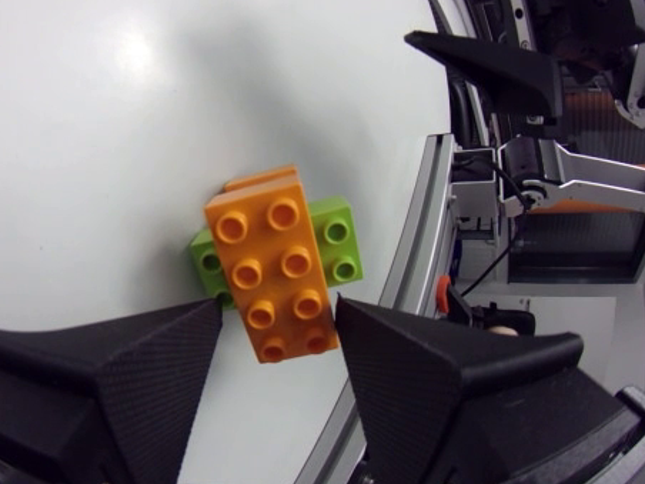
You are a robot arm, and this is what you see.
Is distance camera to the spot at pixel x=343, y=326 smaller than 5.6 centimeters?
No.

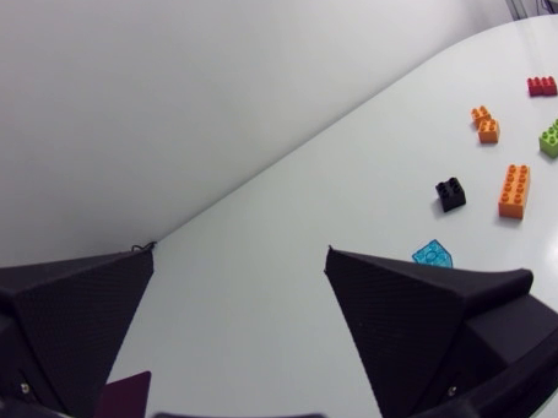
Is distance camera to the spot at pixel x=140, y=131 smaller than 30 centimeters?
No.

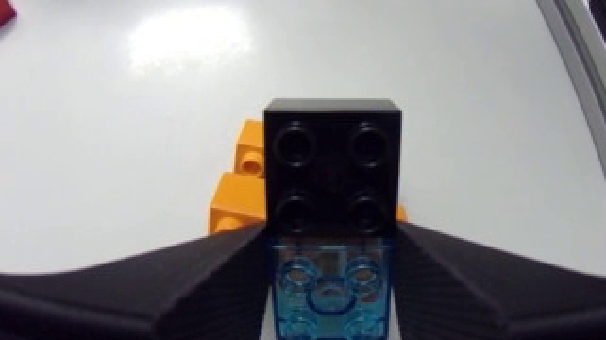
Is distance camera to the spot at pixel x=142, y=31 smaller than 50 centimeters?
Yes.

